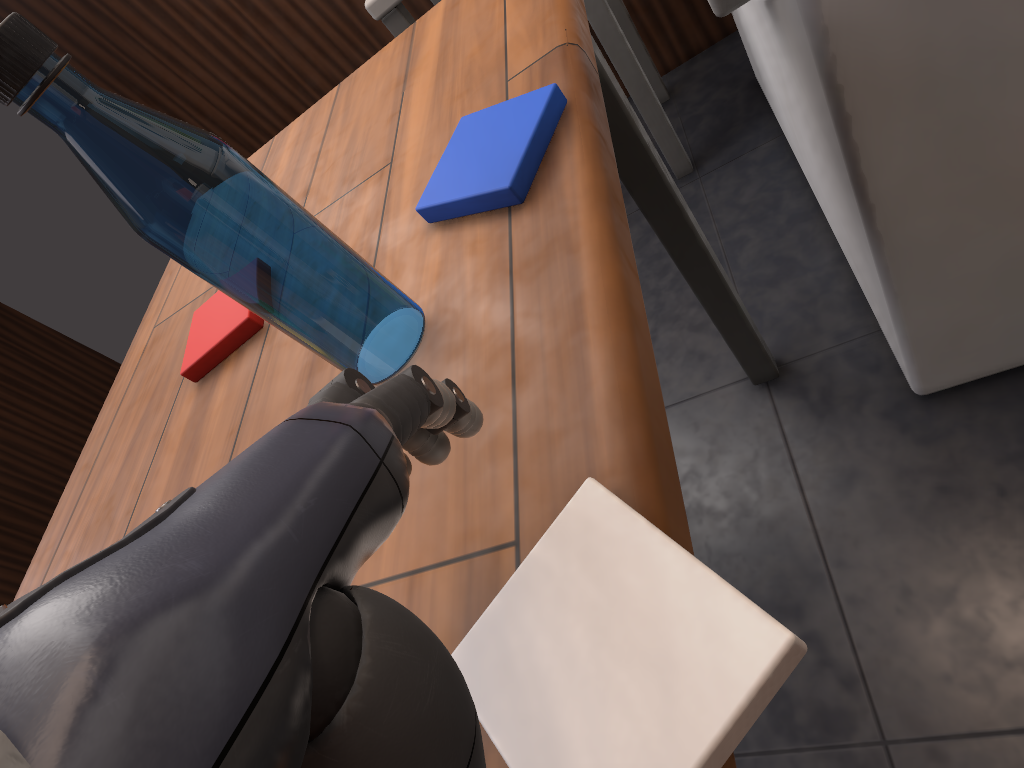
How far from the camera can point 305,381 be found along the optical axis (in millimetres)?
427

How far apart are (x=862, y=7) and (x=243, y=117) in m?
1.84

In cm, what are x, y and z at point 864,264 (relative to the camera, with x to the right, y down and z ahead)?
(49.7, -16.9, 87.7)

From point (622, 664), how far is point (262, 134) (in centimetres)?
211.8

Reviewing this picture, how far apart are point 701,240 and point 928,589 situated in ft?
1.87

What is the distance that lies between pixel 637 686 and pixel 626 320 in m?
0.16

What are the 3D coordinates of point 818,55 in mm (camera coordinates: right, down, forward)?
(271, -290, 549)

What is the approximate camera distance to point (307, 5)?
1.65 meters

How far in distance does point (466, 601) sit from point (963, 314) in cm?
84.7

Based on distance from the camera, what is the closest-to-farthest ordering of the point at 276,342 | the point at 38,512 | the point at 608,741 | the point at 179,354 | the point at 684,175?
1. the point at 608,741
2. the point at 276,342
3. the point at 179,354
4. the point at 684,175
5. the point at 38,512

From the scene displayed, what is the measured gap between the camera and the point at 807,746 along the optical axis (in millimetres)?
839

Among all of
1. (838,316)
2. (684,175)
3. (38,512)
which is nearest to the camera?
(838,316)

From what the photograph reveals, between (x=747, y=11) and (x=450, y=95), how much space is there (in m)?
0.74

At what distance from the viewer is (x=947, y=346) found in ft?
2.84

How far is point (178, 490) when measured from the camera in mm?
457

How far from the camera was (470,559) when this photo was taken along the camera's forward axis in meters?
0.27

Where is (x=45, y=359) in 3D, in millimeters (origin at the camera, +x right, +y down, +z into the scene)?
(-2060, -108, 2744)

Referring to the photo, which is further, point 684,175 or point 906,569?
point 684,175

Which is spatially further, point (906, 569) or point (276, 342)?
point (906, 569)

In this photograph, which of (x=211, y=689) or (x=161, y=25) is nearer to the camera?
(x=211, y=689)

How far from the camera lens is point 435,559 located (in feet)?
0.91

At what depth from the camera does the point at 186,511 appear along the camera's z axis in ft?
0.32

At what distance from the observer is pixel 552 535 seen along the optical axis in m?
0.23
